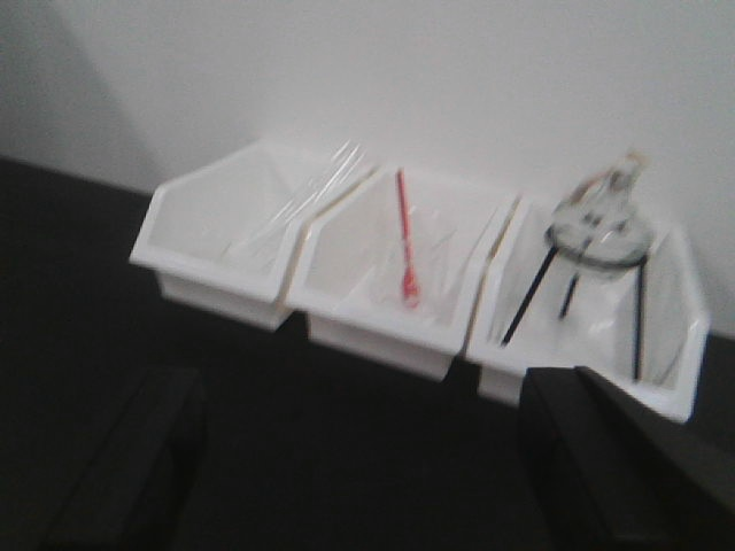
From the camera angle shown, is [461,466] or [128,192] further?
[128,192]

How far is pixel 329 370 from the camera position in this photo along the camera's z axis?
49.1 centimetres

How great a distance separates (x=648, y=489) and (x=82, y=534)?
7.6cm

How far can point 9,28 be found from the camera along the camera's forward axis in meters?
0.765

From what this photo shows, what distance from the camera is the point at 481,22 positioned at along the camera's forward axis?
55.4 centimetres

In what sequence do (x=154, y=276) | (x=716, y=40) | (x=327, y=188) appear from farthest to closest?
(x=327, y=188), (x=154, y=276), (x=716, y=40)

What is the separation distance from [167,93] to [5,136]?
1.049 ft

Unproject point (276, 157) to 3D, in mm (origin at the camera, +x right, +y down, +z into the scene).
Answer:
(-110, -118, 684)

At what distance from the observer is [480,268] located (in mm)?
452

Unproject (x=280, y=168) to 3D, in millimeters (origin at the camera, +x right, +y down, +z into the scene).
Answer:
(-105, -106, 687)

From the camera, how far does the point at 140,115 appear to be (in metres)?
0.749

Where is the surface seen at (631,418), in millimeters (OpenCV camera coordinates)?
(41, 25, 88)

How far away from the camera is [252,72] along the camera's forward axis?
0.665m

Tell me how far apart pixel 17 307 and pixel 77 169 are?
0.355 metres

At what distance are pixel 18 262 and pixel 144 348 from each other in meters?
0.219

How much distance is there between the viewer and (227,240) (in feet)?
2.082

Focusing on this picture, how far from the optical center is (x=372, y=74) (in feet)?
2.013

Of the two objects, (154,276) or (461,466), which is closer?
(461,466)

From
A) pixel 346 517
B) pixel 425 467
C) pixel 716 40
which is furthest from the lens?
pixel 716 40

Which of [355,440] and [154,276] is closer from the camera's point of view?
[355,440]

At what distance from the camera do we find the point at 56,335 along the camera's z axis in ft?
1.651

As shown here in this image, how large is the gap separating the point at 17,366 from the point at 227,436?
7.54 inches

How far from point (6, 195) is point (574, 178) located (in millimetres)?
706
